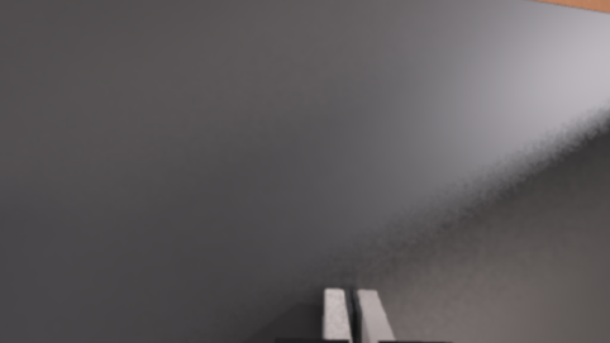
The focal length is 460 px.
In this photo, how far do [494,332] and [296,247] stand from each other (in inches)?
3.00

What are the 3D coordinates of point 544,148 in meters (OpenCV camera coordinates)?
(0.096, -0.009, 0.182)

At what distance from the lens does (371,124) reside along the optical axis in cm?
17.2

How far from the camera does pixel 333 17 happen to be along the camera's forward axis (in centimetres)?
17.8

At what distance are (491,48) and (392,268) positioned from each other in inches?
3.95

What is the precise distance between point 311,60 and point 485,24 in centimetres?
7.7

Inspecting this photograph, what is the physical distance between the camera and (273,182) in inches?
6.35

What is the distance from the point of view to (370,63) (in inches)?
6.96

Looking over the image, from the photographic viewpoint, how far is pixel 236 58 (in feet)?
0.552

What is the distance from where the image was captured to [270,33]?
17.3cm

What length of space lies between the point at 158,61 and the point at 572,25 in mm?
174

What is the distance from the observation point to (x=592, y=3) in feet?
3.941

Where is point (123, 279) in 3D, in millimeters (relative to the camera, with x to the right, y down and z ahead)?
(-57, 34, 147)

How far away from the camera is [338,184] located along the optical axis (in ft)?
0.541

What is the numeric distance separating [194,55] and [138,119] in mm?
31

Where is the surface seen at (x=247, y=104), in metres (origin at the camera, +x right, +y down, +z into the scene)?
(-0.021, -0.024, 0.165)

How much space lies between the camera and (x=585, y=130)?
0.187m
